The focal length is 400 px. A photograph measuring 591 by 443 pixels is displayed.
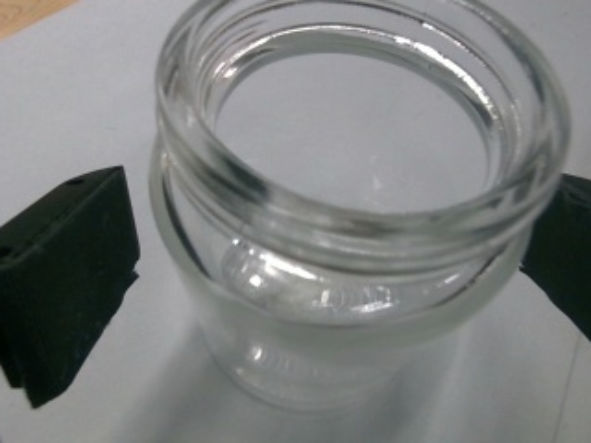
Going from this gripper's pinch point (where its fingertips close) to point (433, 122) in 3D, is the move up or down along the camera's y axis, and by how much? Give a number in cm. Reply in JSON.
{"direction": "up", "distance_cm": 4.1}

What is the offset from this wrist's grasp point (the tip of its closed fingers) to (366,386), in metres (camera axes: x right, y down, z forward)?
(0.016, 0.059, 0.025)

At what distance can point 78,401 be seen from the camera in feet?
0.408

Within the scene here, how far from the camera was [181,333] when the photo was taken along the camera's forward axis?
13.8cm

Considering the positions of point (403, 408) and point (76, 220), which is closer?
point (76, 220)

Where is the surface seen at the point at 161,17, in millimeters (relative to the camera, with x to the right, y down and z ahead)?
(-78, -119, 233)

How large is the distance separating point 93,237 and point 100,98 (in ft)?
0.475

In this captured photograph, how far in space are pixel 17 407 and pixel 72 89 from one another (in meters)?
0.143

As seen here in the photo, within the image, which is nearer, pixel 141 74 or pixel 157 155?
pixel 157 155

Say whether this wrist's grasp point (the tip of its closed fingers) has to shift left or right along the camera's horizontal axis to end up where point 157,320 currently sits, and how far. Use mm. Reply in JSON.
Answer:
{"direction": "left", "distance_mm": 55}

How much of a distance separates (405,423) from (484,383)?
0.106ft

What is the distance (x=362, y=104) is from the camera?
18.4cm

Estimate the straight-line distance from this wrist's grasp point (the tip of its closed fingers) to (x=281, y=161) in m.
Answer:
0.073

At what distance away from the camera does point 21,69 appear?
200 millimetres

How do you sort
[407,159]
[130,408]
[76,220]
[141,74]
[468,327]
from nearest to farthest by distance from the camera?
[76,220], [130,408], [468,327], [407,159], [141,74]

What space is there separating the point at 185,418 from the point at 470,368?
9.6cm

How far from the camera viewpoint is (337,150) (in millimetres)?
178

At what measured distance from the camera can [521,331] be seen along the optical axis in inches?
5.76

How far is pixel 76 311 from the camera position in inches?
2.78

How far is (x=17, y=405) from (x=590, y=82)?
31.4 cm

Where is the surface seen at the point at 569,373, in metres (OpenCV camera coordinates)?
(0.098, 0.054, 0.139)

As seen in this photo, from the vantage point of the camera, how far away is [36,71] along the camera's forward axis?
201 mm

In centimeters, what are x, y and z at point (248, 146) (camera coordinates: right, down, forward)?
(-2.1, -3.3, 18.0)

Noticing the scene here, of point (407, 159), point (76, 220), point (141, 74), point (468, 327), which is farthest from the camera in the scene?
point (141, 74)

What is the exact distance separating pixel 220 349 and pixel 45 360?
7.2 centimetres

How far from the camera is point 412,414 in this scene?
0.129 meters
